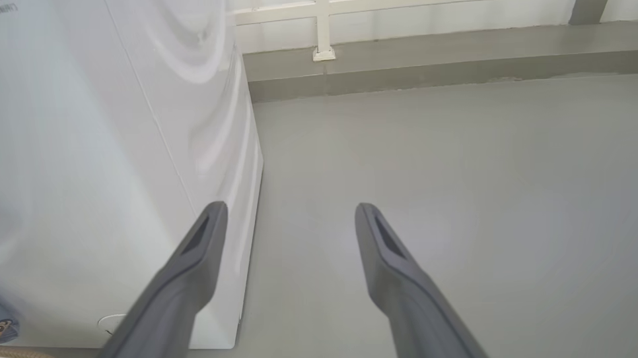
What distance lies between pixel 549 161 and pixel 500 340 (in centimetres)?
40.8

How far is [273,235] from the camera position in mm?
597

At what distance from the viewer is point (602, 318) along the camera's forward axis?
444 millimetres

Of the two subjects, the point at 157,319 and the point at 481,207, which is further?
the point at 481,207

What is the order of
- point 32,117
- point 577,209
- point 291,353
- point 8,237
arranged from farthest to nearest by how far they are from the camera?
point 577,209 → point 291,353 → point 8,237 → point 32,117

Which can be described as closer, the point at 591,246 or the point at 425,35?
the point at 591,246

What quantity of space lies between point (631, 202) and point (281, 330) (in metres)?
0.617

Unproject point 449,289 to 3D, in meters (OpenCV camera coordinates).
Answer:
(0.186, 0.158, 0.494)

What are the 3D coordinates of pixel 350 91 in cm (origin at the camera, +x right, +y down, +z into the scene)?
(9.3, -25.6, 94.8)

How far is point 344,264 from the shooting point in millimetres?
539

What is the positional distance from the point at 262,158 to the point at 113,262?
472mm

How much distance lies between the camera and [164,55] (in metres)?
0.251

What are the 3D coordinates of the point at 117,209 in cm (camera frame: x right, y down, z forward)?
(-15.4, 2.4, 23.2)

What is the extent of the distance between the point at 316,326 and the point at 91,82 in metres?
0.417

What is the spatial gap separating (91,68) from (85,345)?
0.426 metres

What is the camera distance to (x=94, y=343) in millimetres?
407

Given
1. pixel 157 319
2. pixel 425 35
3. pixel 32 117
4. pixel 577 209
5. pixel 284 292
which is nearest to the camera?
pixel 157 319

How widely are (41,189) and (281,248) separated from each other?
0.400 m

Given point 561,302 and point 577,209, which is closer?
point 561,302

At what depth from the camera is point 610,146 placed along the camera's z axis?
0.693 meters

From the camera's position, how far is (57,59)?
153 mm

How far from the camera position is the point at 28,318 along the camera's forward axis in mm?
358

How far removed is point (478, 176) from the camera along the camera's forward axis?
2.184ft
